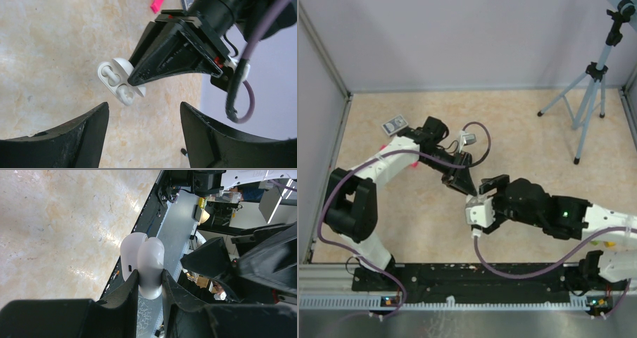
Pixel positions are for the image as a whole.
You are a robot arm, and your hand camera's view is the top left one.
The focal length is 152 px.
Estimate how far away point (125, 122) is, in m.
0.387
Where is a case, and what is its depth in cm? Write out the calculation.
Position in the image: (120, 82)
Endpoints: (109, 62), (133, 100)
Size in pixels = sqrt((133 - 109)**2 + (100 - 62)**2) = 45 px
True size ~ 5.8 cm
Distance from the camera = focal length * true size / size in pixels = 152 * 5.8 / 45 = 19.6 cm
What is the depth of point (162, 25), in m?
0.183
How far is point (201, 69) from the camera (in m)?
0.192
